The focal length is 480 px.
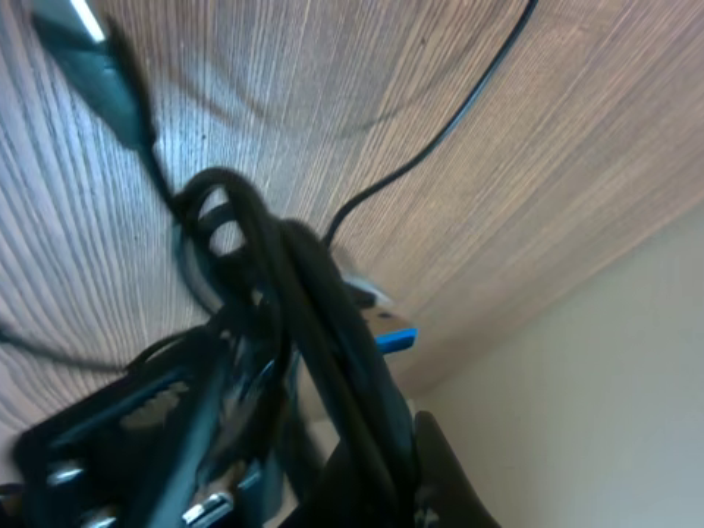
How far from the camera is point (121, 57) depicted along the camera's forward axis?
0.606ft

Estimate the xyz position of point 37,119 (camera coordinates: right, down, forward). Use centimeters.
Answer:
(-12.5, -5.8, 20.2)

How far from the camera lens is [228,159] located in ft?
0.806

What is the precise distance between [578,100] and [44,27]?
253mm

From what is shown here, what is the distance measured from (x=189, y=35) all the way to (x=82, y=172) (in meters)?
0.091

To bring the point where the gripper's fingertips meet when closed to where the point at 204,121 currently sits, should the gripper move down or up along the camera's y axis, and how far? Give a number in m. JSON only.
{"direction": "up", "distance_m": 0.098}

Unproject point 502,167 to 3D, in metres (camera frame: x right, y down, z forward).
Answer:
(0.100, -0.064, 0.308)

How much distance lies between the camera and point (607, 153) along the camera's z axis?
32.1 centimetres

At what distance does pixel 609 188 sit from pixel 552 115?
0.138 meters

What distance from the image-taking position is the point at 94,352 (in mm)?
414

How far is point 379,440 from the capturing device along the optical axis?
2.91 inches

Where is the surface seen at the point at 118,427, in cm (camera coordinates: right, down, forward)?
(-8.1, 5.7, 17.2)

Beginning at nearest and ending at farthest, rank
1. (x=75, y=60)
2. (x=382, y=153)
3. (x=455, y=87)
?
(x=75, y=60)
(x=455, y=87)
(x=382, y=153)

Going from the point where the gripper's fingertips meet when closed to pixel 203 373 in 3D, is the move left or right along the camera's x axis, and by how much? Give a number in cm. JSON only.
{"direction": "left", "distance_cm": 5.7}

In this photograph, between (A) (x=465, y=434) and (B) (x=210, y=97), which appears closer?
(B) (x=210, y=97)

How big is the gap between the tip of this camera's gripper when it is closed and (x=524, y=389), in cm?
69.5

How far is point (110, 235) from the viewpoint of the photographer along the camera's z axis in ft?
0.918

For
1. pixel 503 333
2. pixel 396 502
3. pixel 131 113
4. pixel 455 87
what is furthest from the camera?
pixel 503 333

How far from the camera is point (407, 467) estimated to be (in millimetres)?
71

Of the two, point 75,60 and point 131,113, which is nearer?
point 75,60

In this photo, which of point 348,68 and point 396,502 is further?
point 348,68

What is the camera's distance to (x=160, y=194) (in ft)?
0.844

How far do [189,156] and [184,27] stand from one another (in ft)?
0.230

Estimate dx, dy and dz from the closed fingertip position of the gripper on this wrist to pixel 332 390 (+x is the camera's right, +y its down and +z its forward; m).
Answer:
(-0.012, -0.013, -0.017)

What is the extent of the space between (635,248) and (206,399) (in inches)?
20.27

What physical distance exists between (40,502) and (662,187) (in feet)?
1.506

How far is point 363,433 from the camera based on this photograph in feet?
0.242
